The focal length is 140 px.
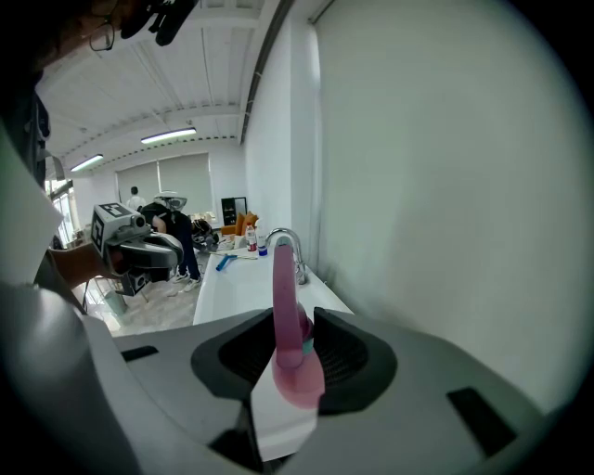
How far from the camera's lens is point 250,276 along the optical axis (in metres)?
0.73

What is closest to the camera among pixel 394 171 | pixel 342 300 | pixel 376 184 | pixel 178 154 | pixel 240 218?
pixel 394 171

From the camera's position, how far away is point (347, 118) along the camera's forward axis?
506 millimetres

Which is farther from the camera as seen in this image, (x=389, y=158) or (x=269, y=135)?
(x=269, y=135)

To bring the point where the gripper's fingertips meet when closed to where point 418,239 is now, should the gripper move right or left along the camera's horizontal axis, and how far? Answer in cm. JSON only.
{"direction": "right", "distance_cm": 38.4}

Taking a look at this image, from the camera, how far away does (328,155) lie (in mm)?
692

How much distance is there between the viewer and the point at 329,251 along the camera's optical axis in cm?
83.7

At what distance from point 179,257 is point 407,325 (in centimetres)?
69.1

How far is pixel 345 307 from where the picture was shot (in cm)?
45.1

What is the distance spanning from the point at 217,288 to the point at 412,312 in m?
0.83

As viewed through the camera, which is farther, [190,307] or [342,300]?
[190,307]

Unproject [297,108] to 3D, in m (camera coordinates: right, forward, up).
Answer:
(-0.001, 0.603, 0.719)

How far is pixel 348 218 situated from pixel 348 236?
86 mm

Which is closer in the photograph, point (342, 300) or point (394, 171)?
point (394, 171)

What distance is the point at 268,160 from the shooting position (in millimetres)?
1111

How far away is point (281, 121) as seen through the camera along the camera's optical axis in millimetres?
724

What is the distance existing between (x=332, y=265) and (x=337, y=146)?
0.66 metres

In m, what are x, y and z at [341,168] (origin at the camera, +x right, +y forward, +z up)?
(0.212, 0.627, 0.346)

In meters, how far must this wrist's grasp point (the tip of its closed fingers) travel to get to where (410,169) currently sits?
0.51

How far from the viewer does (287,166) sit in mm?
748

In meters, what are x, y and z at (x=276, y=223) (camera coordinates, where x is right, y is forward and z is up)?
(-0.175, 1.132, 0.131)

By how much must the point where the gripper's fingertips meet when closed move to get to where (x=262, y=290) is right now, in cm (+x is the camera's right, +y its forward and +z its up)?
(-16.3, 53.6, -19.6)

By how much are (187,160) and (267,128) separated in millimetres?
3841

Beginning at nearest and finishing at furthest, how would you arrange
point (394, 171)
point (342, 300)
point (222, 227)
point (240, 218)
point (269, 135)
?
point (394, 171), point (342, 300), point (269, 135), point (240, 218), point (222, 227)

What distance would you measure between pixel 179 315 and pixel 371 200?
80.03 inches

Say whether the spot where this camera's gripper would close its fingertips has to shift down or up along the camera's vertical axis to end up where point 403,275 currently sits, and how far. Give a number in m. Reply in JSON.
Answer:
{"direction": "down", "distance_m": 0.074}

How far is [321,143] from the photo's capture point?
2.329 feet
